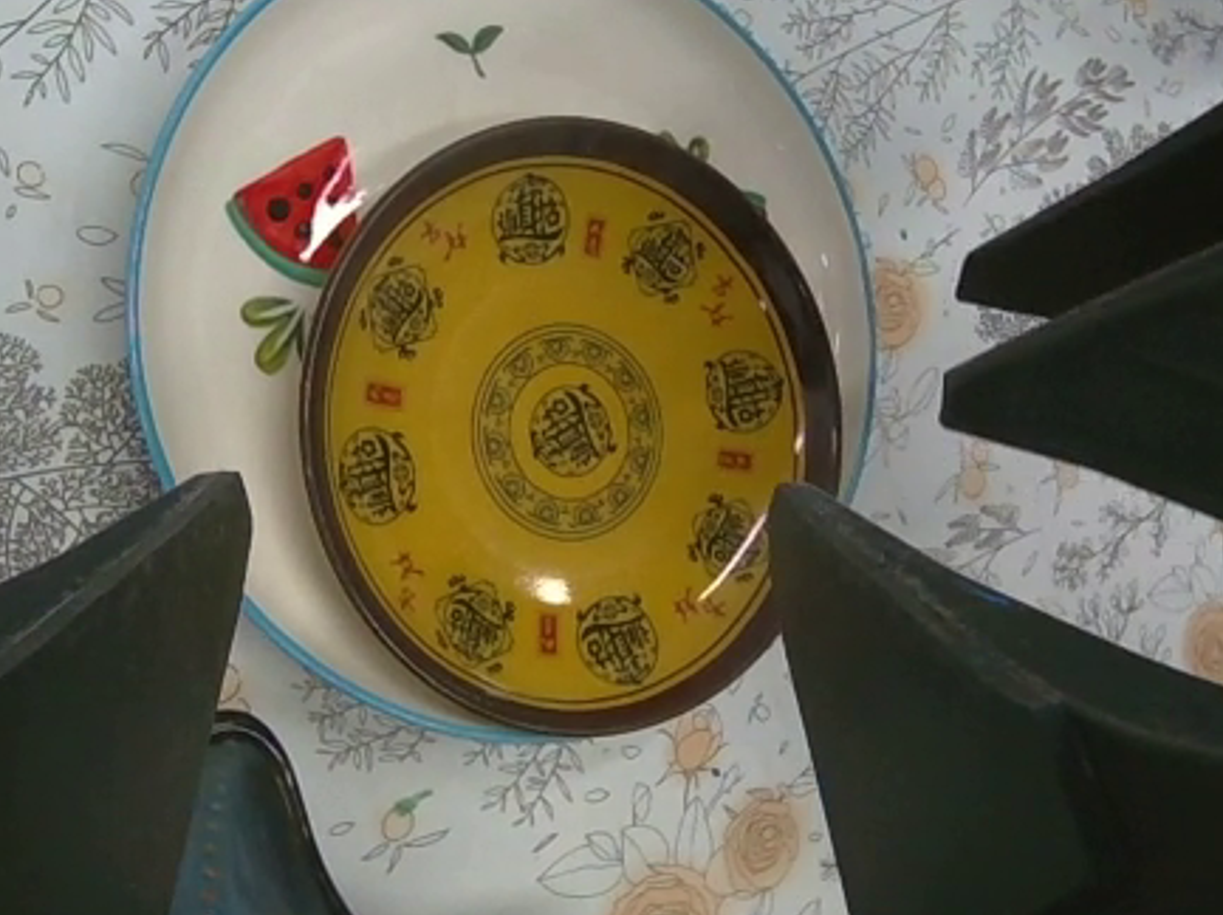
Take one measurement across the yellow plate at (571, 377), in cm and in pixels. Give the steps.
Physical size: about 14.8 cm
Opposite edges: (454, 695), (677, 148)
Size in the image = sqrt((677 - 454)^2 + (695 - 148)^2) = 591 px
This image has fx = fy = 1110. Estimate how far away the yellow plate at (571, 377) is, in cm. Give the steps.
Distance = focal length * physical size / size in the image = 1110 * 14.8 / 591 = 27.8 cm
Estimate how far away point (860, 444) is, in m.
0.313
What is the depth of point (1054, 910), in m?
0.072
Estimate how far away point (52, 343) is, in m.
0.252
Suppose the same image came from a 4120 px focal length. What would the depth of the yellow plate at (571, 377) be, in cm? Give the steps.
Distance = focal length * physical size / size in the image = 4120 * 14.8 / 591 = 103.2 cm
